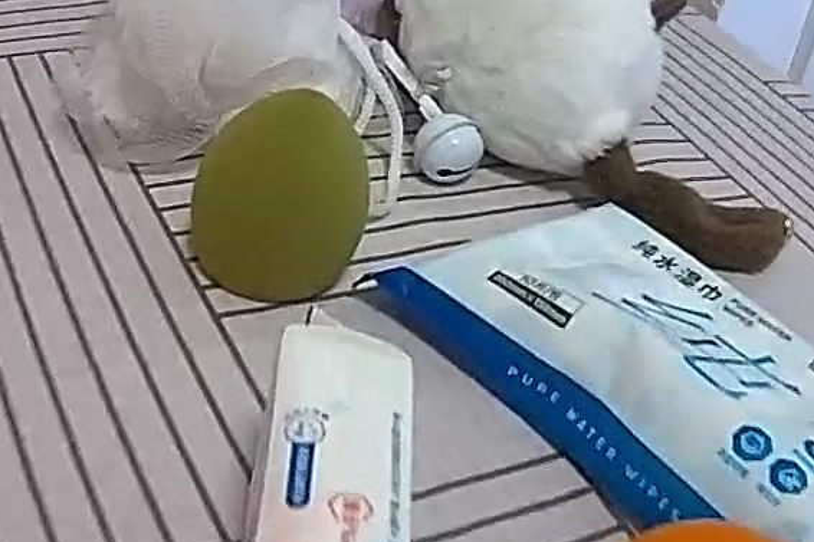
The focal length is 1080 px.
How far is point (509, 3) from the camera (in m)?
0.28
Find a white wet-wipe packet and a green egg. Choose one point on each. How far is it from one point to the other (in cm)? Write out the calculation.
White wet-wipe packet: pixel (619, 347), depth ≈ 21.1 cm
Green egg: pixel (284, 171), depth ≈ 22.8 cm
Gap in the image plane ≈ 7.7 cm
Depth gap = 22.8 − 21.1 = 1.7 cm
Distance = √(gap in the image plane² + depth gap²) = √(7.7² + 1.7²) = 7.9 cm
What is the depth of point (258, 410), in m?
0.22
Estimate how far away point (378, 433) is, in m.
0.16
